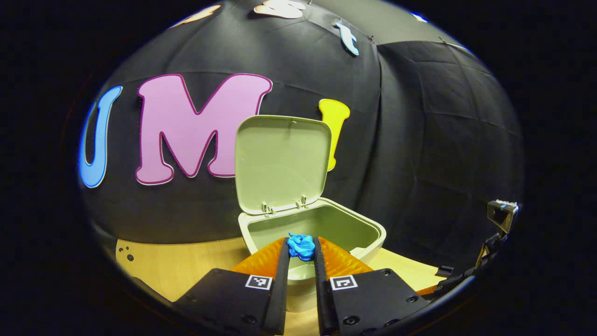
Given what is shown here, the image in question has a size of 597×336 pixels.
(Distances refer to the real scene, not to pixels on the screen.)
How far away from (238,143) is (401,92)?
0.690 metres

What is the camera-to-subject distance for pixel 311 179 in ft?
1.045

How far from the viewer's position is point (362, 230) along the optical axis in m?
0.252

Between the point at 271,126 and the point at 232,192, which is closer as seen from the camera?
the point at 271,126

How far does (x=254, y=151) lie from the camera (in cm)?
23.3

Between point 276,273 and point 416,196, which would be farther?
point 416,196

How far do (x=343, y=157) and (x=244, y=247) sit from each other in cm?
53.3

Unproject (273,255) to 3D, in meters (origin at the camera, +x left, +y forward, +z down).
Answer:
(0.020, 0.098, 0.072)

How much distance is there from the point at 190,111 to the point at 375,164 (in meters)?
0.717

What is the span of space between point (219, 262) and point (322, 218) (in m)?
0.387

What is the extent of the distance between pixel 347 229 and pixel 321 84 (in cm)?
45.2

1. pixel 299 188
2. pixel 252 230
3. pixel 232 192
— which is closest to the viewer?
pixel 252 230

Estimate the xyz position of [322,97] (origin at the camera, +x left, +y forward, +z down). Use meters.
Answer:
(-0.071, 0.400, -0.262)

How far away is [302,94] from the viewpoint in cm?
36.4

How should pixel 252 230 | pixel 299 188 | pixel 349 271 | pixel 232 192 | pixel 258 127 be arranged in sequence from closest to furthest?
pixel 349 271
pixel 258 127
pixel 252 230
pixel 299 188
pixel 232 192

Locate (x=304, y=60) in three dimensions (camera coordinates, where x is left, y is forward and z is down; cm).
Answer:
(-1.4, 31.9, -37.0)

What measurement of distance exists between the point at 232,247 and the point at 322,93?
0.673 meters

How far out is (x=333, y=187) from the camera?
0.563 m

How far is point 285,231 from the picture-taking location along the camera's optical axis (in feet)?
1.051

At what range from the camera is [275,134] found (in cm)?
24.0

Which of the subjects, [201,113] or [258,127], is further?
[201,113]

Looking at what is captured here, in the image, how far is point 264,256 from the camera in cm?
9.6

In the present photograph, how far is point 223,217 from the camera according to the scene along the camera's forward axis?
1.319 feet
